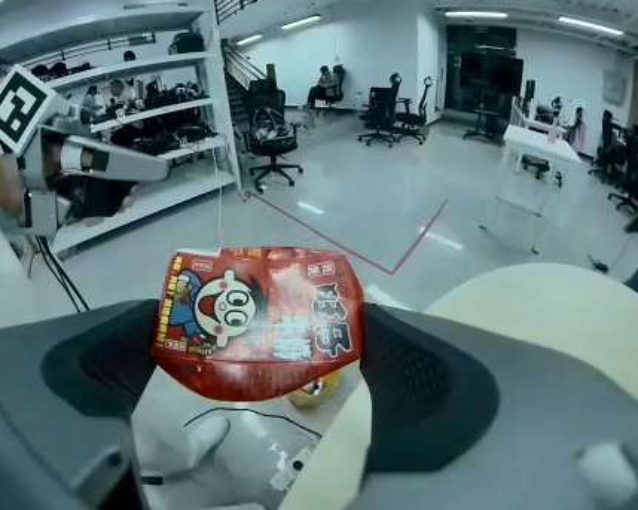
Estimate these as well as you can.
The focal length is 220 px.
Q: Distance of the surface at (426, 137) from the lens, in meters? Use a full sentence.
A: The estimated depth of the surface at (426, 137) from the camera is 4.02 meters.
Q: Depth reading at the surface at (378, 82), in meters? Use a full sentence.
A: In this image, the depth of the surface at (378, 82) is roughly 3.97 meters.
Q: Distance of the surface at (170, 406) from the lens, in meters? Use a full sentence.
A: From where the picture was taken, the surface at (170, 406) is about 0.83 meters away.
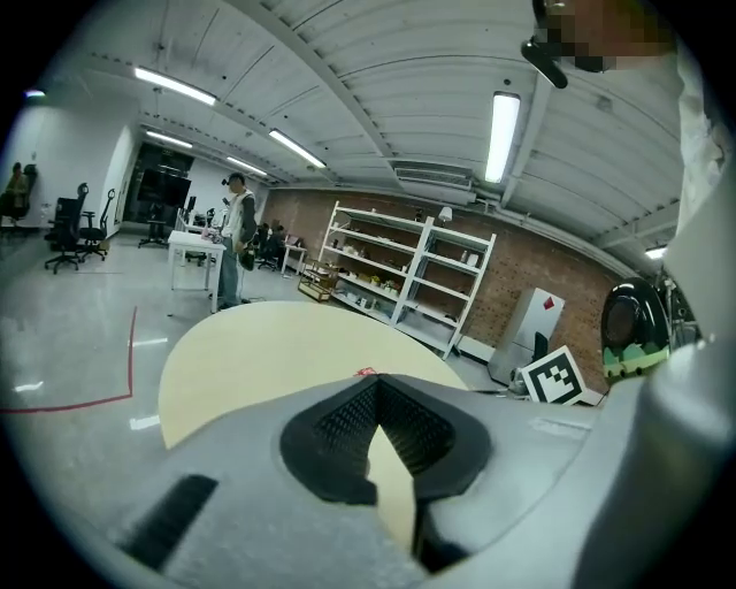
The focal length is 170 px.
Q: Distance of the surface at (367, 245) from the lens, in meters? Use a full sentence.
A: The estimated depth of the surface at (367, 245) from the camera is 3.78 meters.
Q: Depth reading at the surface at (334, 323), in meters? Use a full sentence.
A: In this image, the depth of the surface at (334, 323) is roughly 0.81 meters.
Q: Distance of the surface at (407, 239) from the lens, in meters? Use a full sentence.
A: From where the picture was taken, the surface at (407, 239) is about 3.41 meters away.
